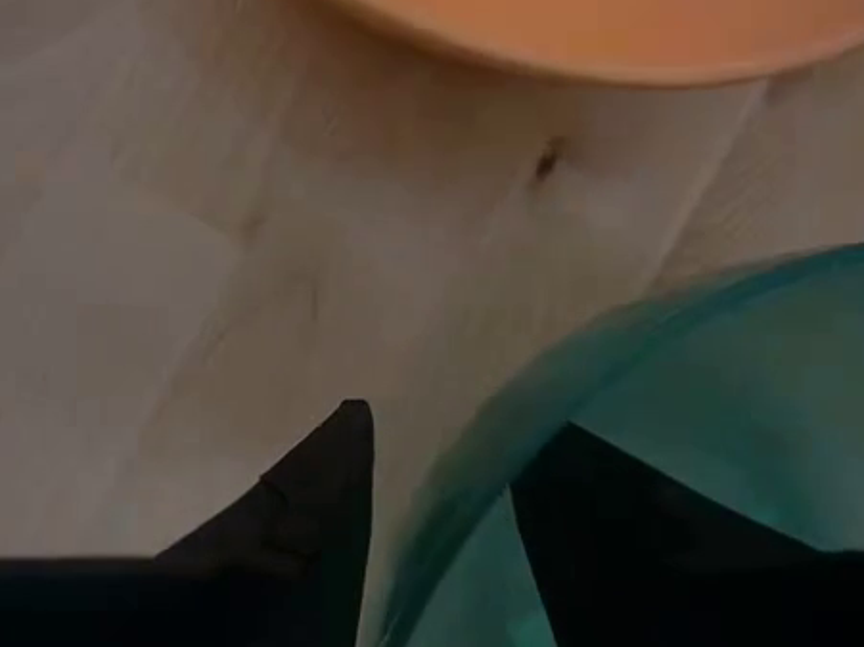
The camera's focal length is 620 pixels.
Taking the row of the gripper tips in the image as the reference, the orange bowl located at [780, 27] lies above it.
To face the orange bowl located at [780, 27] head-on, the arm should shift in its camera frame up.
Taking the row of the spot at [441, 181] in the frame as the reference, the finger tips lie below it.
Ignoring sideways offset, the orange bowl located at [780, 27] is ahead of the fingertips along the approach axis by 16 mm.
